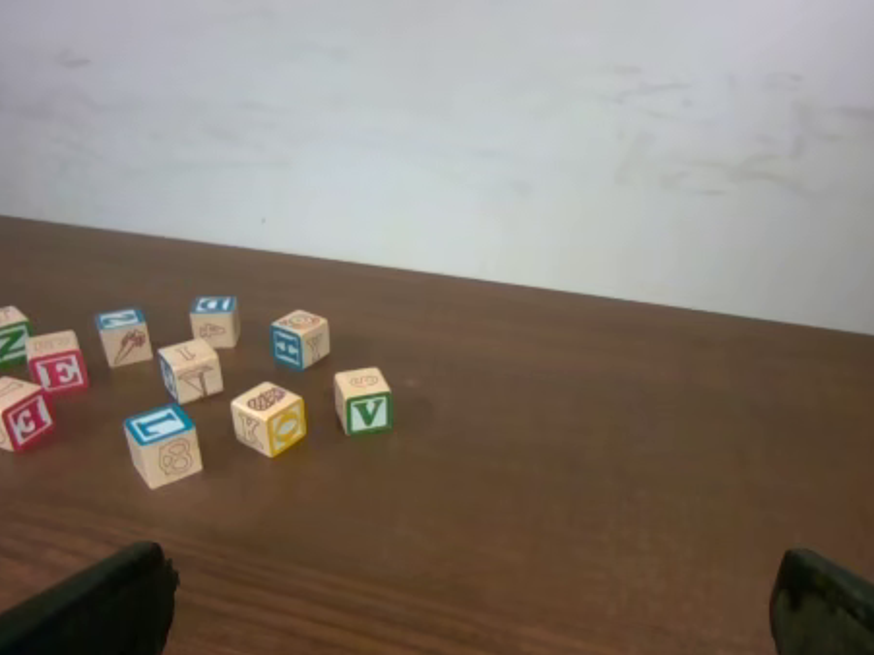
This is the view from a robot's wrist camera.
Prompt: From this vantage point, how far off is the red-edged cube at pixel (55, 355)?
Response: 16.2 in.

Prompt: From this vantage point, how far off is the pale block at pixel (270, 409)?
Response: 14.6 in.

